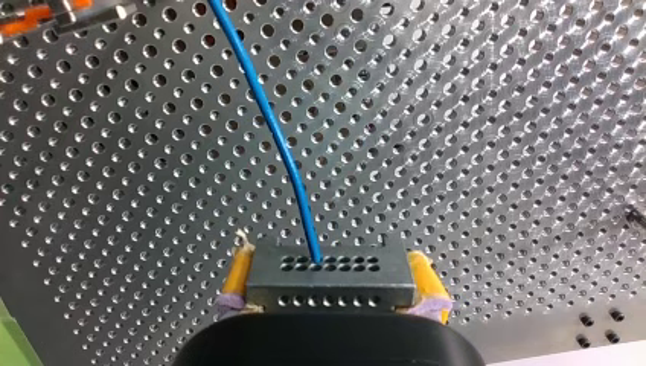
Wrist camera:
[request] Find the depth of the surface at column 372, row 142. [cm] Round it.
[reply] ~35 centimetres
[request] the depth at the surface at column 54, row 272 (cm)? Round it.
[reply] ~39 centimetres
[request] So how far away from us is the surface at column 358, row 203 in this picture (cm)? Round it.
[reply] ~37 centimetres
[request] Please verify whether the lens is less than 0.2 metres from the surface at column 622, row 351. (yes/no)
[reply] No
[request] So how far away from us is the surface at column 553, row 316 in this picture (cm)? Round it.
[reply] ~45 centimetres
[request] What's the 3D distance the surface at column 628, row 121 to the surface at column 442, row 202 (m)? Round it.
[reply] ~0.15 metres
